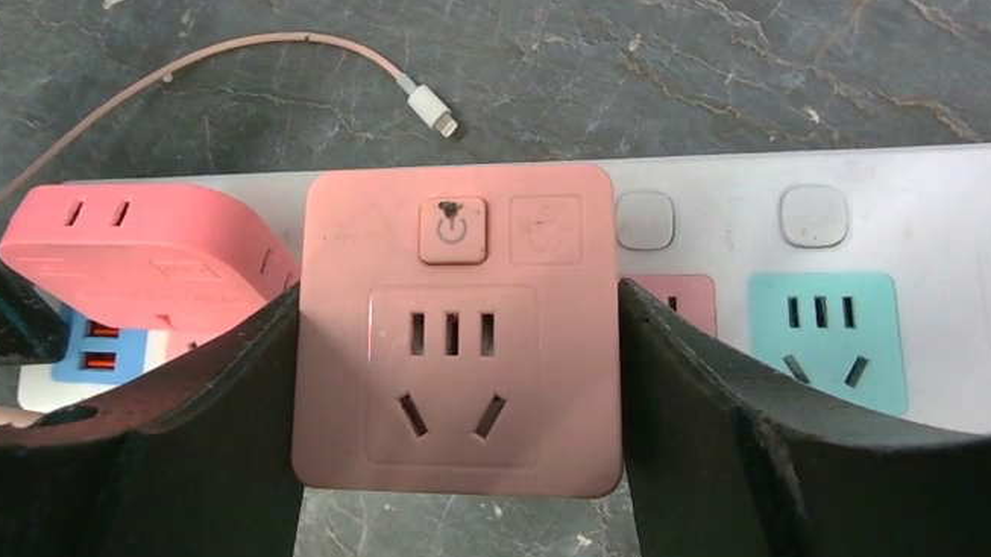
If pixels are streamed from the bottom row upward, does the plug at (456, 396) arrive before the white power strip at (961, 219)?
Answer: yes
Is the x-value of the plug at (456, 396) larger than that of the white power strip at (961, 219) in the image?
Answer: no
Suppose a tracker confused the two and placed the white power strip at (961, 219) at the plug at (456, 396)'s location. In the image, is its error toward the right or left?
Answer: left
